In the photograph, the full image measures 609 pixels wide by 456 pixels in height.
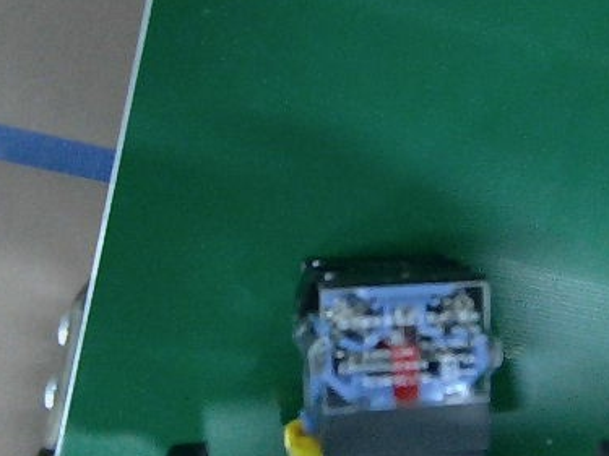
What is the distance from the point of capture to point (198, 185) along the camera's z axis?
15.7 centimetres

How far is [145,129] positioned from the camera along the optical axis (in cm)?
15.3

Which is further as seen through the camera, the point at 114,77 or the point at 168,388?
the point at 114,77

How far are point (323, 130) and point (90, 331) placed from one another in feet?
0.211

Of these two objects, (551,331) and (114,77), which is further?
(114,77)

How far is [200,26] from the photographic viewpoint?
0.494ft

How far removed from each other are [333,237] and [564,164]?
54 mm

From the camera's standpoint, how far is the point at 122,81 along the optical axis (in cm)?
22.2

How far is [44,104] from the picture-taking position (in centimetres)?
22.1

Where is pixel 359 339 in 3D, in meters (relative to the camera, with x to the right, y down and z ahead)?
(0.011, 0.022, 0.148)

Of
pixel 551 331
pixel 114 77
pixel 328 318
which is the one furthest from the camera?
pixel 114 77

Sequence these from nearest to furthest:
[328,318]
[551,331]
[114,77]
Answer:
[328,318] → [551,331] → [114,77]

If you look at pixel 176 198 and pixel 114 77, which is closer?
pixel 176 198

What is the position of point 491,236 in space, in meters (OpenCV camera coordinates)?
(0.041, 0.002, 0.165)

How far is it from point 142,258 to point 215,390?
33 mm

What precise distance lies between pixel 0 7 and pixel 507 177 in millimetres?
150

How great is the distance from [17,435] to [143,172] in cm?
12.4

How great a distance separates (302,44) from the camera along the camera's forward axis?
153 mm

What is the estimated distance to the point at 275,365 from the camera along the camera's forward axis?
0.166 metres

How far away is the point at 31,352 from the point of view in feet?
0.766

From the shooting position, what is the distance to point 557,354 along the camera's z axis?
17.2 cm

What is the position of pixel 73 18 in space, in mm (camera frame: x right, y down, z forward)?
(-66, -60, 217)
